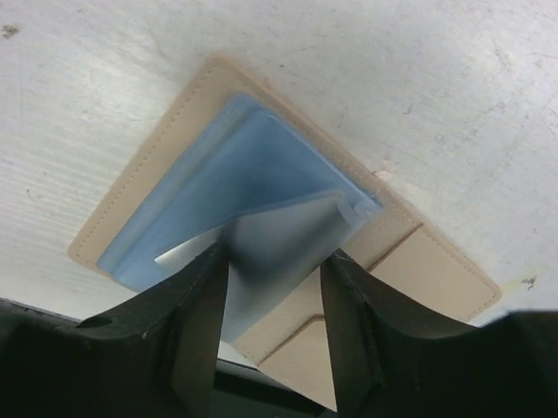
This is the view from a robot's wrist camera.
Query: How far apart are the spot at x=163, y=383 and the spot at x=542, y=87 in real space, point to point? I need it in cm. Return JSON.
Result: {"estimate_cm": 15.1}
Query: In this picture, how far from the camera is the spot at x=542, y=87? I need it in cm. Return JSON.
Result: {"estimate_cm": 13.4}
Query: How far does the spot at x=163, y=383 lie from the point of view of this shot? I need it in cm. Return JSON.
Result: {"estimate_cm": 6.4}
Query: What is the distance between the camera and the spot at x=529, y=64? I need it in cm. Return JSON.
Result: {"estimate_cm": 12.9}
